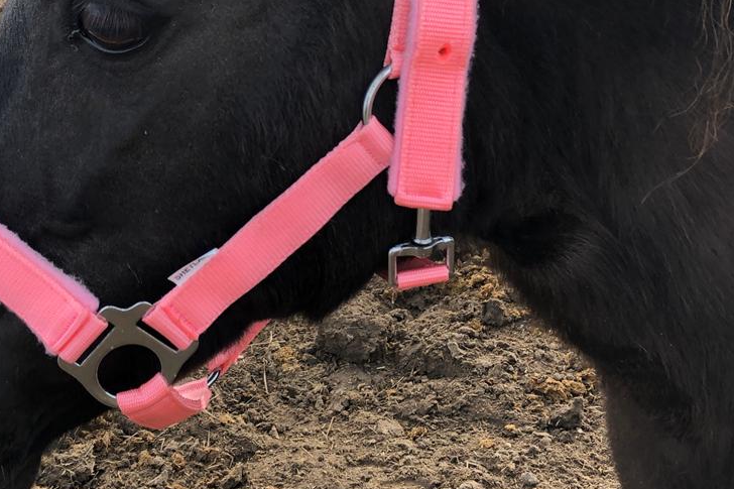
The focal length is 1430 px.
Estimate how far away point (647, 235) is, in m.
0.590
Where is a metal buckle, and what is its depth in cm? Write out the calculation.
Pixel: (124, 338)
Edges: (62, 368), (196, 340)
Span in pixels = √((196 − 62)² + (368 − 340)²) = 137 px
Real span ≈ 5.9 cm
Depth = focal length × real span ÷ span in pixels = 1430 × 5.9 ÷ 137 = 61.6 cm
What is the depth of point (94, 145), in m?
0.590
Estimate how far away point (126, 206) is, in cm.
59.6
